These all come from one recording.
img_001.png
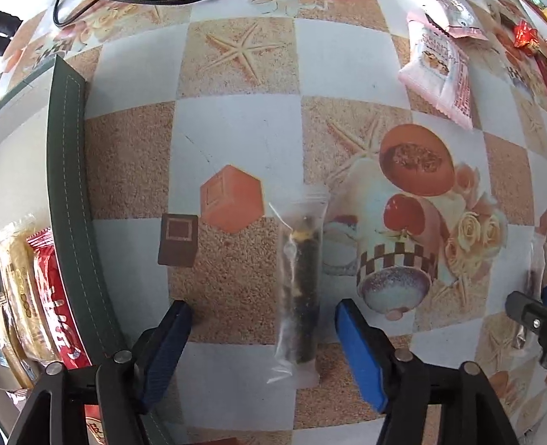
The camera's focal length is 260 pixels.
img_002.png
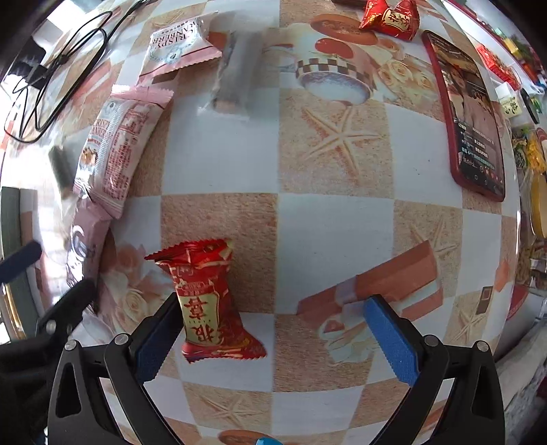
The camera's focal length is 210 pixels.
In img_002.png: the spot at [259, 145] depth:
4 inches.
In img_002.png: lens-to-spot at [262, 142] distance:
4 inches.
